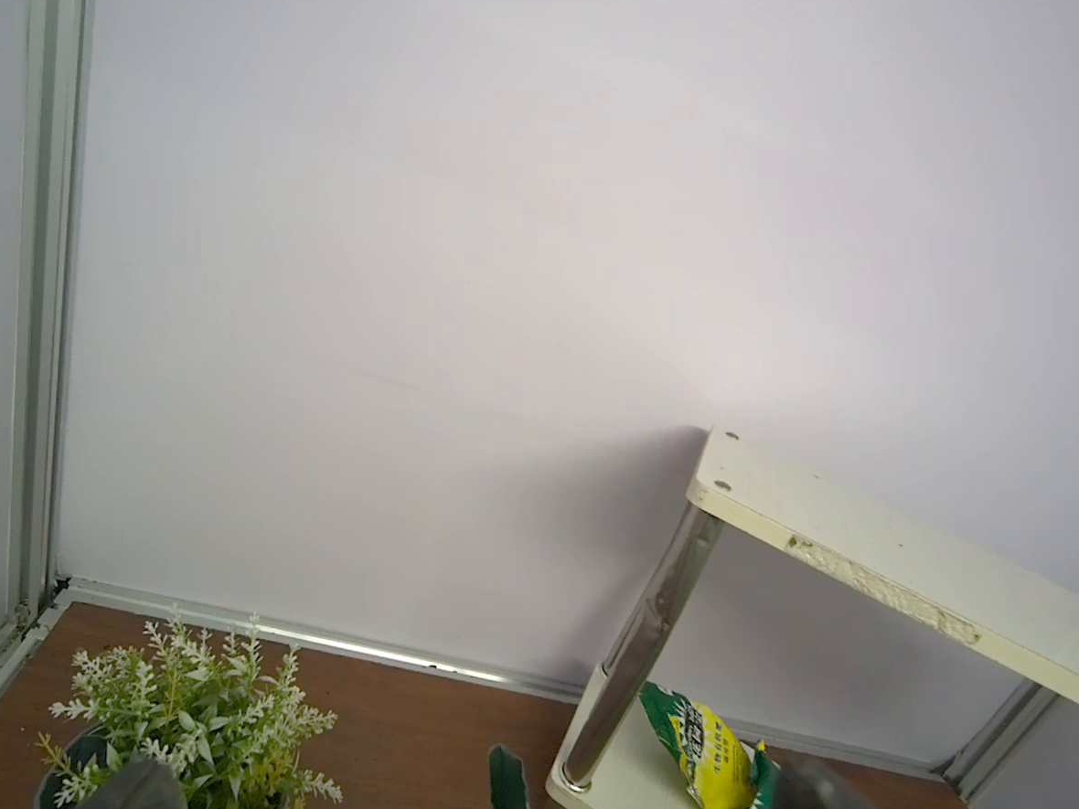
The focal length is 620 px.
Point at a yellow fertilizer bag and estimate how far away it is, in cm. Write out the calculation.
Location: (709, 746)
Edges: (687, 792), (727, 727)
Apparent size = √((727 − 687)² + (792 − 727)²) = 76 px
Actual size ≈ 6.6 cm
Depth = focal length × actual size ÷ apparent size = 620 × 6.6 ÷ 76 = 53.8 cm
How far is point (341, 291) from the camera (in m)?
0.547
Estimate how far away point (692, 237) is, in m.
0.546
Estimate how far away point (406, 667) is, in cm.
66.7
